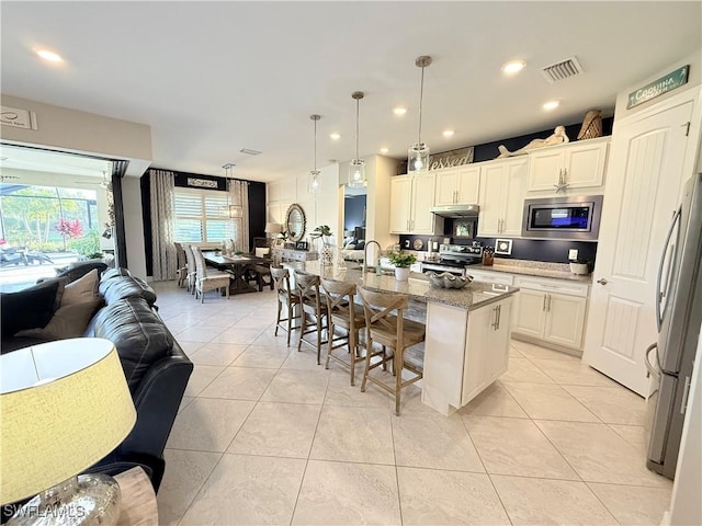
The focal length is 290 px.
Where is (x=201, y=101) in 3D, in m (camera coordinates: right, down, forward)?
(-1.58, -1.71, 3.06)

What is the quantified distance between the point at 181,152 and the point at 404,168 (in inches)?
162

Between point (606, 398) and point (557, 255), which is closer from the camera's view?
point (606, 398)

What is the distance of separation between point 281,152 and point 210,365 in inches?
147

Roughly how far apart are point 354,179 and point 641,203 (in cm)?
264

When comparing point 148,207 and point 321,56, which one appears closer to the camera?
point 321,56

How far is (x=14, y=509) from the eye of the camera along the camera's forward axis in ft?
2.87

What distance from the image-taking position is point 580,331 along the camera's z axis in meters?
3.12

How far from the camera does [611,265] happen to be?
277cm

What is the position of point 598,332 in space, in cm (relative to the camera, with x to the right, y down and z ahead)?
(247, 70, 289)

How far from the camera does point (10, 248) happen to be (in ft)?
12.8

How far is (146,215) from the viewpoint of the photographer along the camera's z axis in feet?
22.9

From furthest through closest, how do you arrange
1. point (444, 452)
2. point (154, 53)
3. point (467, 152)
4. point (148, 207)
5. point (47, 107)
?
point (148, 207) > point (467, 152) > point (47, 107) > point (154, 53) > point (444, 452)

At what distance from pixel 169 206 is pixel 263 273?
3.13 m

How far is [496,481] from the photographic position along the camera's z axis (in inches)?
65.0

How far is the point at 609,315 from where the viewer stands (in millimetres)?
2785

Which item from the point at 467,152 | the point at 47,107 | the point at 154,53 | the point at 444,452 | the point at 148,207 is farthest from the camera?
the point at 148,207

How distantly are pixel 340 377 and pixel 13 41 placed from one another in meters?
3.60

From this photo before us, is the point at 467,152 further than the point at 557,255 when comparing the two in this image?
Yes

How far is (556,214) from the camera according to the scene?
3.44 metres

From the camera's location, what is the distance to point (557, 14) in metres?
1.77

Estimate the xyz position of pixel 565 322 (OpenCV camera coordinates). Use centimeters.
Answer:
(239, 67, 322)

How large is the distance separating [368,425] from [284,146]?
423 centimetres
